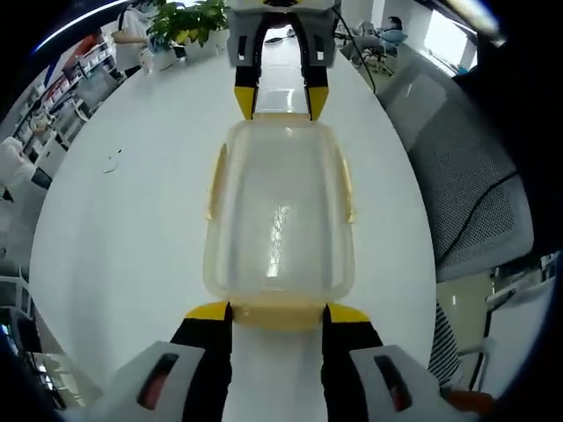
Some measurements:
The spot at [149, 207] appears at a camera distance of 9.0 inches.
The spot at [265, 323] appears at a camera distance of 4.3 inches.
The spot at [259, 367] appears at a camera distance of 6.0 inches.
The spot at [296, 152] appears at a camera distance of 6.8 inches.
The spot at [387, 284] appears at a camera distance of 7.3 inches.
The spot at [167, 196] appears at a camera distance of 9.2 inches.
